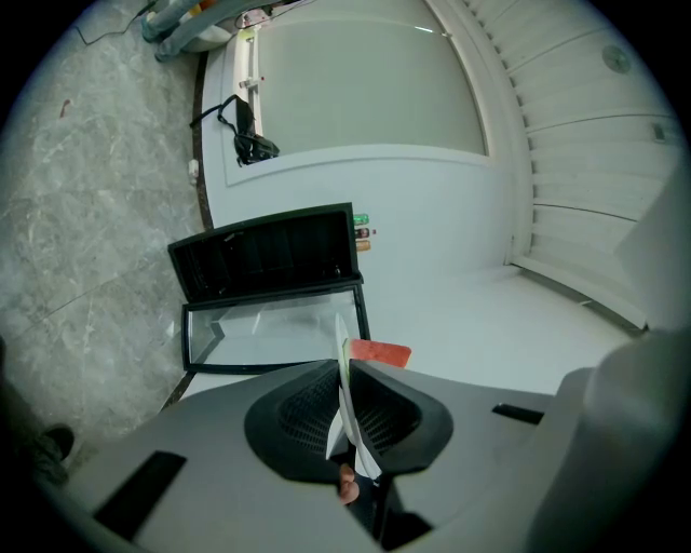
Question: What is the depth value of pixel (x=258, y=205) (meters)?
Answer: Approximately 1.005 m

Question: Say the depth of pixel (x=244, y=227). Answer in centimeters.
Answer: Approximately 68.7 cm

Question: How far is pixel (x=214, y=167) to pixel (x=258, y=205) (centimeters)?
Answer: Approximately 49.2 cm

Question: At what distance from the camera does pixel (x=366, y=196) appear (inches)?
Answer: Approximately 40.2 in

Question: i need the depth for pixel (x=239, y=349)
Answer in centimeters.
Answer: Approximately 89.3 cm

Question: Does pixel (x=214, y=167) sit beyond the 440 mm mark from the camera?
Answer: Yep

